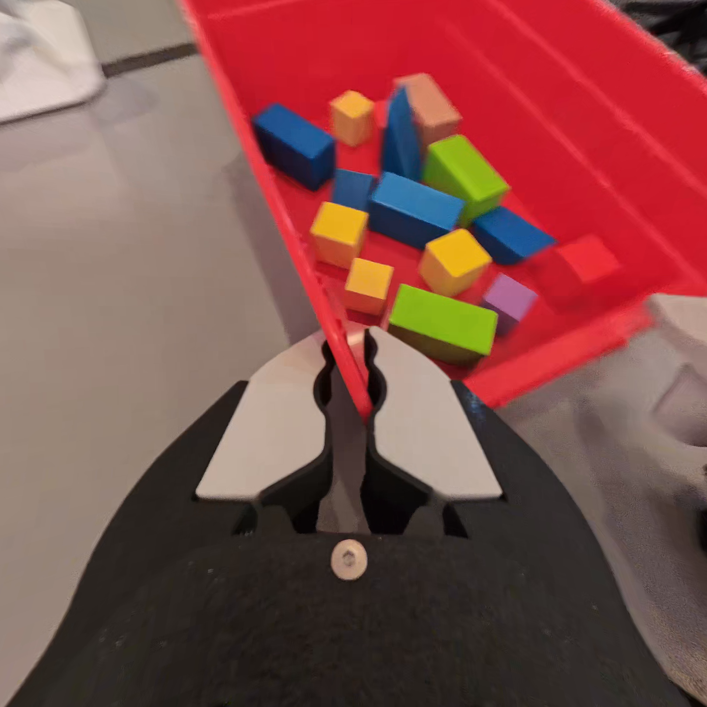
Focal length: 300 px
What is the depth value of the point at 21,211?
roughly 9.1 in

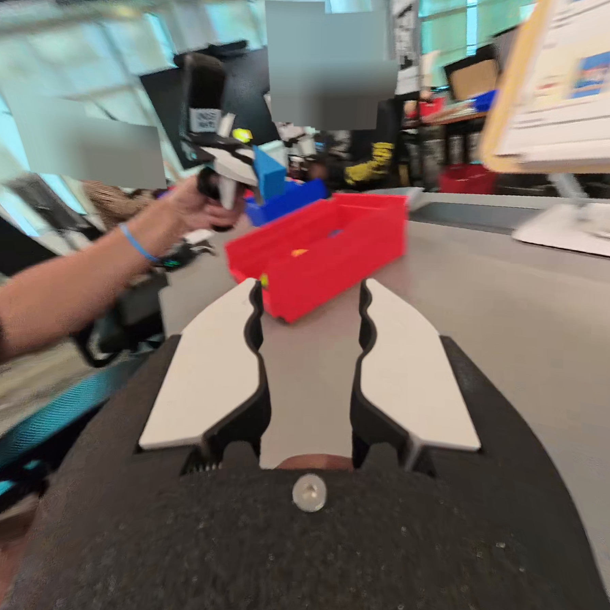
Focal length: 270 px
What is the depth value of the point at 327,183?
roughly 49.1 in

